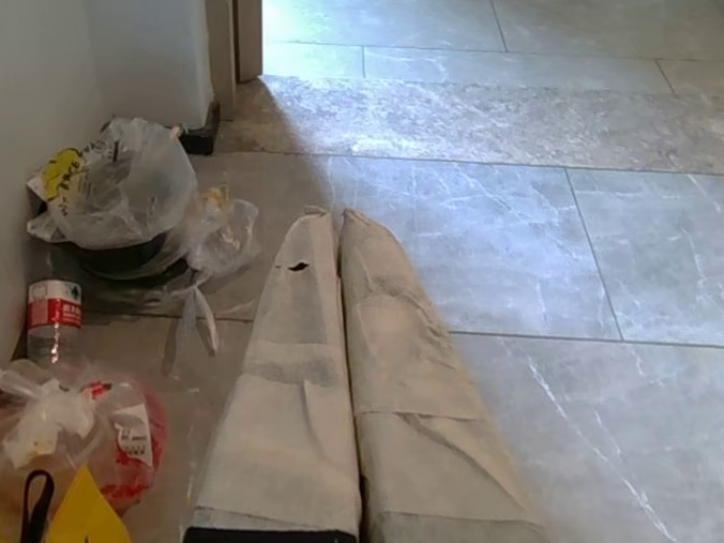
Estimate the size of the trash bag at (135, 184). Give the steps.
Real size ≈ 21.2 cm
Edge pixels: (29, 184), (195, 184)
Size in pixels = 195 - 29 = 166 px
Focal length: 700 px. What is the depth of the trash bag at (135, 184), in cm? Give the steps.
Distance from the camera = focal length × real size / size in pixels = 700 × 21.2 / 166 = 89.4 cm
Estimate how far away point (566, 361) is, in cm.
91.6
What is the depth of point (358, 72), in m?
1.399
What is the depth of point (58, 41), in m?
0.947
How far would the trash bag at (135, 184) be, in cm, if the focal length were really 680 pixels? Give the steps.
Distance from the camera = focal length × real size / size in pixels = 680 × 21.2 / 166 = 86.8 cm
